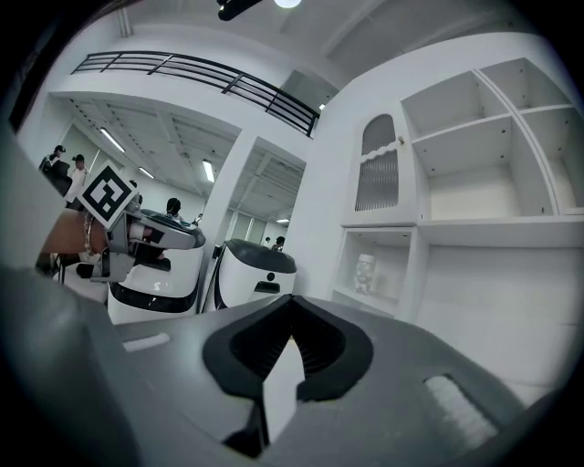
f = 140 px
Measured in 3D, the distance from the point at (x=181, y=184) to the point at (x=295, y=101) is 5.20 m.
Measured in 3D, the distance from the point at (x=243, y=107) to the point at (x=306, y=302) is 2.18 m.
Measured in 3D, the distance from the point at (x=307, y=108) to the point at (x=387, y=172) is 2.54 m.
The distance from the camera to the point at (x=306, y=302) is 0.09 m.
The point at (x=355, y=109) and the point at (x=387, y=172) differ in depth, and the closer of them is the point at (x=387, y=172).
